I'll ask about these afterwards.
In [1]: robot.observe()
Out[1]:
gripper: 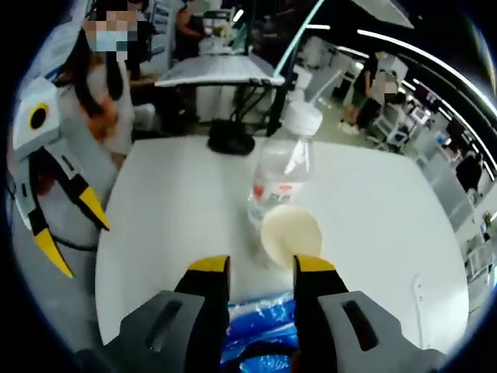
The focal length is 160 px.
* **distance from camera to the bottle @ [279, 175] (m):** 0.15
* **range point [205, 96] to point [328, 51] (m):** 3.88
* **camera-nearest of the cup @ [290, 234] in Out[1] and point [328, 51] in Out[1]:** cup @ [290, 234] in Out[1]
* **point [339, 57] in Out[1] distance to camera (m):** 2.92
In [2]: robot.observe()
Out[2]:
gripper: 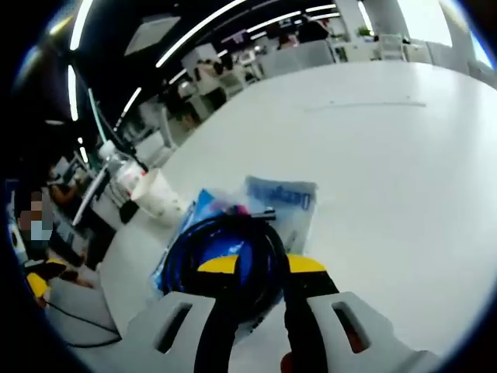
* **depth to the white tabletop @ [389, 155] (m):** 0.16
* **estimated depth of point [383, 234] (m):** 0.11
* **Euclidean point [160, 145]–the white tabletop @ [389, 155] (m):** 1.94
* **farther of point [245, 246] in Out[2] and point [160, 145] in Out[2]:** point [160, 145] in Out[2]
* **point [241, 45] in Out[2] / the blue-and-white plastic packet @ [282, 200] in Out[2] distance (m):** 3.82
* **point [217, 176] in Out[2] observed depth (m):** 0.29
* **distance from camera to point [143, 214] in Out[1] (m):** 0.21
